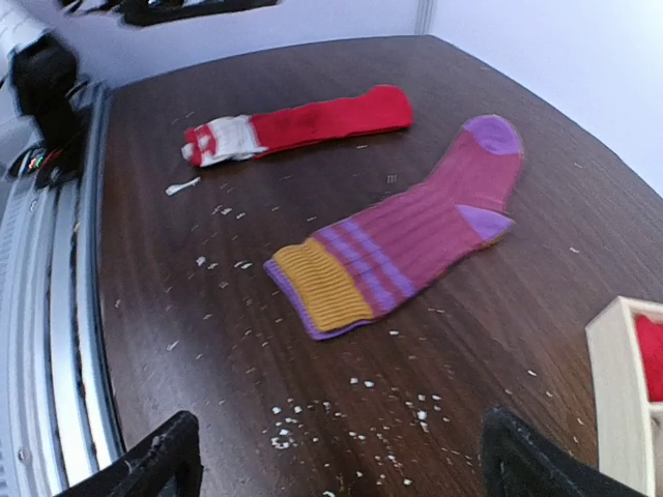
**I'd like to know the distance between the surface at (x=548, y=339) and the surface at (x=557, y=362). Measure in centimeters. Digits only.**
2

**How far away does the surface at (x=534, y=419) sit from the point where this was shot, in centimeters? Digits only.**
19

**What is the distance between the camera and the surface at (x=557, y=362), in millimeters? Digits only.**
221

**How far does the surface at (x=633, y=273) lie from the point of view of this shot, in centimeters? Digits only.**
28

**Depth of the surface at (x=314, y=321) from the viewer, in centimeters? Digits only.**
23

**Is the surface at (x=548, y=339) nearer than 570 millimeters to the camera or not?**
yes

